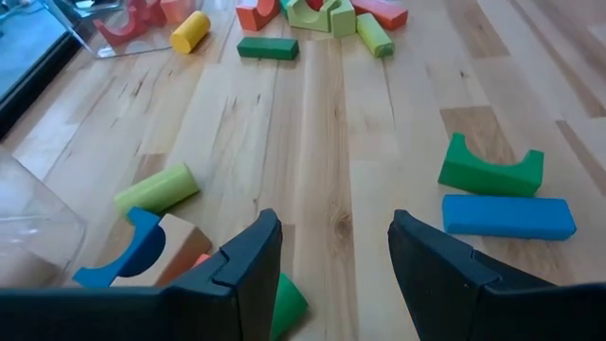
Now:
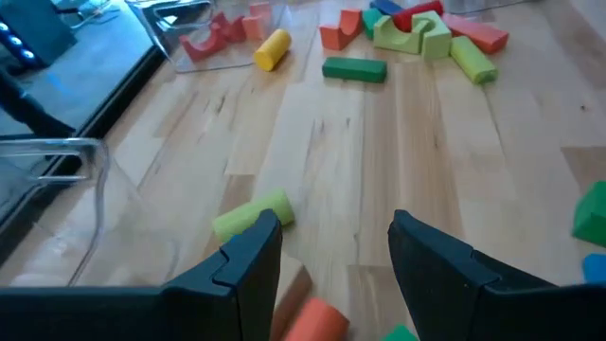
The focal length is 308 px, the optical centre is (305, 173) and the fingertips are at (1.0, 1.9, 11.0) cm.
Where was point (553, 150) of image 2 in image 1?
[434, 112]
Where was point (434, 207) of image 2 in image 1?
[327, 169]
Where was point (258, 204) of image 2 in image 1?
[159, 178]
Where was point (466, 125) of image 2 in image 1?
[363, 94]
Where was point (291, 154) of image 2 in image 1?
[202, 132]
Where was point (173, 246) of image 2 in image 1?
[81, 227]
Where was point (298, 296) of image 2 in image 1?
[195, 254]
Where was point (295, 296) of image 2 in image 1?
[191, 253]
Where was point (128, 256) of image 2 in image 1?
[32, 240]
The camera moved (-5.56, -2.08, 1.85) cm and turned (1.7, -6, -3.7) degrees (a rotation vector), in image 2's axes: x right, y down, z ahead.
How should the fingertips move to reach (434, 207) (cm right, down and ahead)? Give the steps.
Match in image 1: (327, 169)
Lens distortion: small
Without the rotation = (327, 169) rotated by (-1.7, 6, 3.7) degrees = (360, 181)
Parallax in x = 360 - 434 = -74 px
Pixels from centre = 360 - 305 = 55 px
Depth = (focal length · move right - pixels from centre · move ahead) / parallax = (308 · (-5.56) - 55 · 1.85) / (-74) = (-1712.48 - 101.75) / (-74) = -1814.23 / (-74) = 24.5 cm
Right of the camera = (x - centre x) · depth / focal length = (434 - 305) · 24.5 / 308 = 10.3 cm
Down from the camera = (y - centre y) · depth / focal length = (207 - 173) · 24.5 / 308 = 2.7 cm
From the fingertips = (right, down, depth) - fingertips = (10.3, 2.7, 24.5) - (1.0, 1.9, 11.0) = (9.3, 0.8, 13.5) cm
Between the fingers? no
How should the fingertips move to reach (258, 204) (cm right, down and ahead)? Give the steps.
Match in image 1: (159, 178)
Lens distortion: small
Without the rotation = (159, 178) rotated by (-1.7, 6, 3.7) degrees = (196, 179)
Parallax in x = 196 - 258 = -62 px
Pixels from centre = 196 - 305 = -109 px
Depth = (focal length · move right - pixels from centre · move ahead) / parallax = (308 · (-5.56) - (-109) · 1.85) / (-62) = (-1712.48 - (-201.65)) / (-62) = -1510.83 / (-62) = 24.4 cm
Right of the camera = (x - centre x) · depth / focal length = (258 - 305) · 24.4 / 308 = -3.7 cm
Down from the camera = (y - centre y) · depth / focal length = (204 - 173) · 24.4 / 308 = 2.5 cm
From the fingertips = (right, down, depth) - fingertips = (-3.7, 2.5, 24.4) - (1.0, 1.9, 11.0) = (-4.7, 0.6, 13.4) cm
Between the fingers? no
